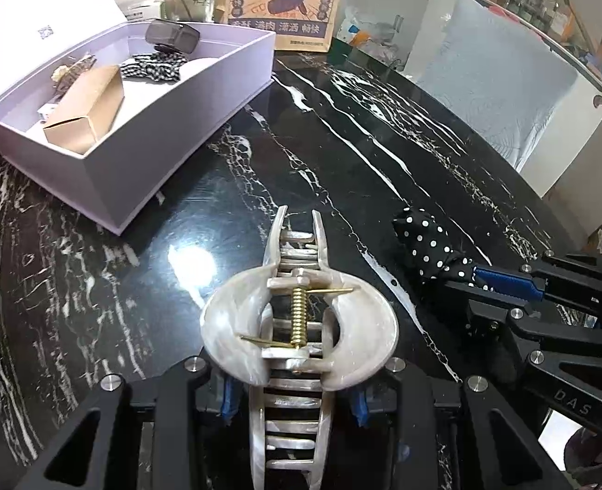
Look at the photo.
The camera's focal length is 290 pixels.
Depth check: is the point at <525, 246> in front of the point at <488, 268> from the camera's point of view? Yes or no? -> no
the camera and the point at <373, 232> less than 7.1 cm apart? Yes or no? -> no
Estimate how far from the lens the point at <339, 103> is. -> It's 25.9 cm away.
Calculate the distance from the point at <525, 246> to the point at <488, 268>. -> Close to 11.8 cm.
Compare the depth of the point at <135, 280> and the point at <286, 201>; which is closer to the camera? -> The point at <135, 280> is nearer.
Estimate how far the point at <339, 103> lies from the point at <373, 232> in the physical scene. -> My estimate is 15.8 cm.
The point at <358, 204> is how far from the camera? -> Estimated at 18.6 cm.
